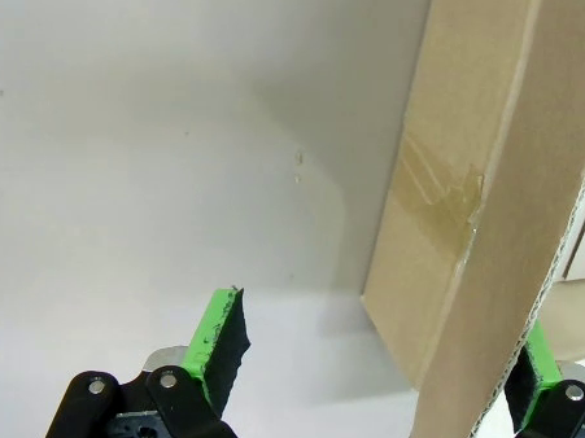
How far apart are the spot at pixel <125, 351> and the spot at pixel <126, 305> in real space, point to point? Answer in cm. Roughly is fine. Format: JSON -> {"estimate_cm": 5}
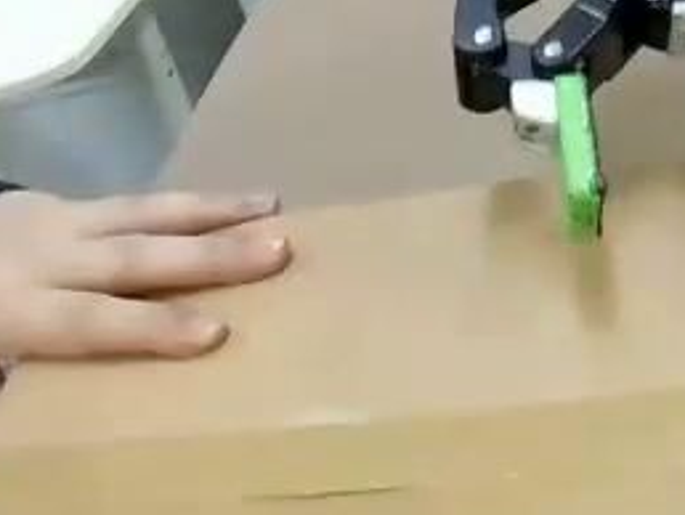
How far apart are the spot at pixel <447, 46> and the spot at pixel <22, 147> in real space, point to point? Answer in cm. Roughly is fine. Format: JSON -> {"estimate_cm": 143}
